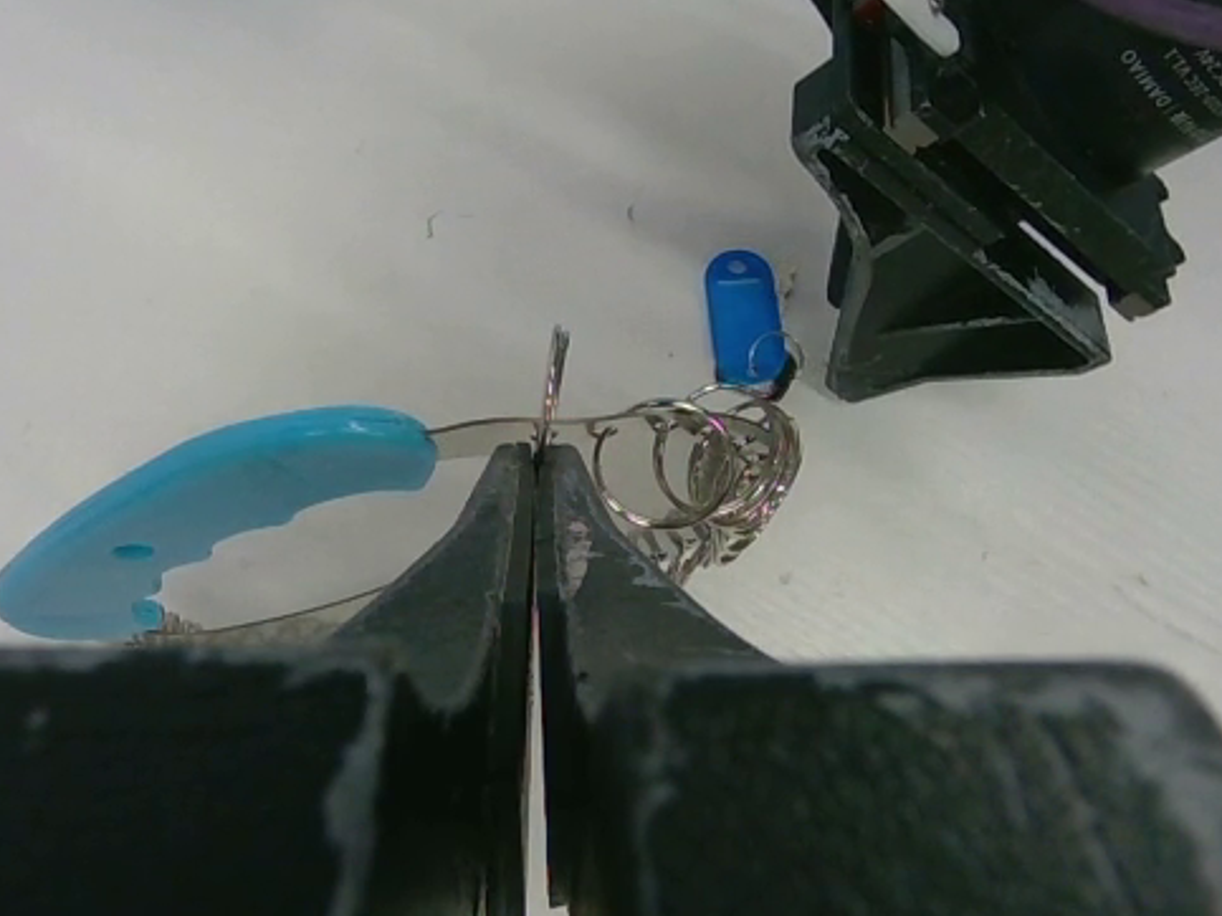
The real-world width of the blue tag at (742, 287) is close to 0.02 meters.
